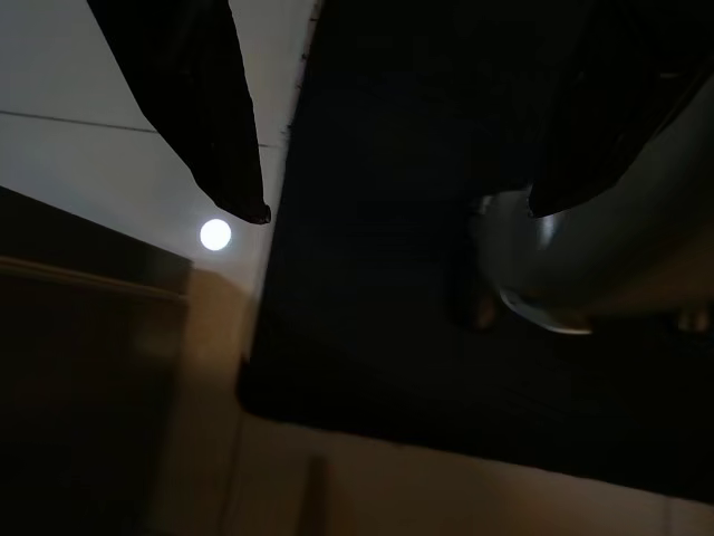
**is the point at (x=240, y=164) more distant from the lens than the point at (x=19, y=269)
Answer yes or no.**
no

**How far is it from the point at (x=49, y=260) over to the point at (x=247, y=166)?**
0.219m

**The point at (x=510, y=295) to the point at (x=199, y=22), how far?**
0.366m

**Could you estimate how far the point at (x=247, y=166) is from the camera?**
0.095m

